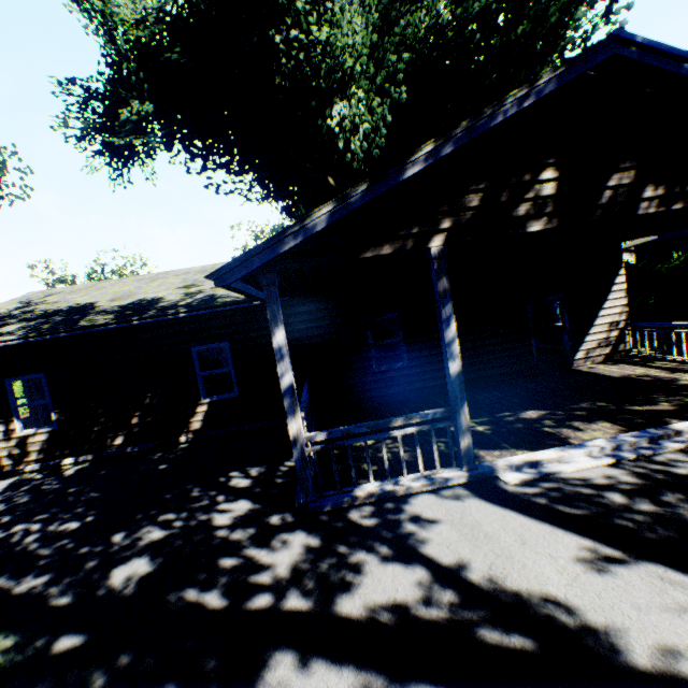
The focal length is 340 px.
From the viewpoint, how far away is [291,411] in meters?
5.02

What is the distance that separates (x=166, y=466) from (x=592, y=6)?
19.1m

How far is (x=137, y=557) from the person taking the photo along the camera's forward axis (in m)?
4.82

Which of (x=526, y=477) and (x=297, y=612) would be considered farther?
(x=526, y=477)

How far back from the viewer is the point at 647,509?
4.08m

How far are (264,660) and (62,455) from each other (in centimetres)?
975

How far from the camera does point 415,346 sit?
10.2 m

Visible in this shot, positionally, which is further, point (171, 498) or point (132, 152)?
point (132, 152)

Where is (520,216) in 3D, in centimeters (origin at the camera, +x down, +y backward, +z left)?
(-188, -508, -261)

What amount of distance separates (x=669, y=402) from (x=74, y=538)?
36.3 feet

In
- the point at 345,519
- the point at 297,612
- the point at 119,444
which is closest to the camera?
the point at 297,612

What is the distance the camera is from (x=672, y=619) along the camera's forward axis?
2.78 metres

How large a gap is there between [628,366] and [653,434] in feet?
17.8

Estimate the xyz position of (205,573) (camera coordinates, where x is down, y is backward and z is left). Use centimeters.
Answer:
(284, -425, 171)

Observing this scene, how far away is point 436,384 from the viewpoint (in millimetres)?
10336

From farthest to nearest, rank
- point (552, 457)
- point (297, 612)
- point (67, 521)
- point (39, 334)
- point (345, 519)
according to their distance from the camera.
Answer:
point (39, 334), point (67, 521), point (552, 457), point (345, 519), point (297, 612)

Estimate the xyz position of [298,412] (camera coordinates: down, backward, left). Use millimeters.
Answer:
(997, -5023, 667)

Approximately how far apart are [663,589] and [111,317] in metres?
10.7

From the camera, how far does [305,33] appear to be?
1278 cm

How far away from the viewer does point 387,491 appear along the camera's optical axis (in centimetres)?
510

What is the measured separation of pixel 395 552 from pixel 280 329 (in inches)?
125

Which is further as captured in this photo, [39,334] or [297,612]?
[39,334]

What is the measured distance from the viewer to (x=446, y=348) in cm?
513
